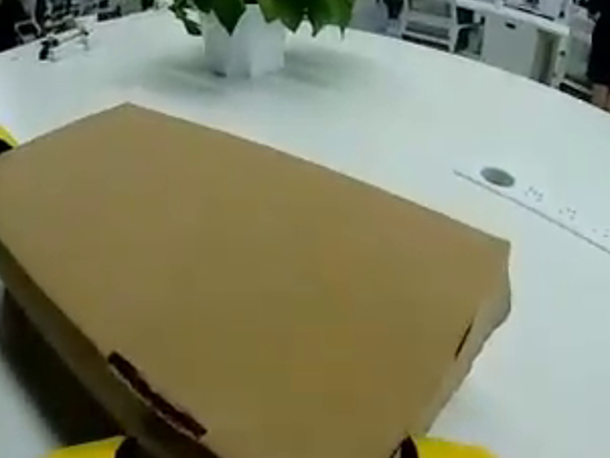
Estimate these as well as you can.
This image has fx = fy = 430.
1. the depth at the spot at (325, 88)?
about 641 millimetres
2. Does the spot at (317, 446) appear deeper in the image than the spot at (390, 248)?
no
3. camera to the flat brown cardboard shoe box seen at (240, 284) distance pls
about 139 millimetres
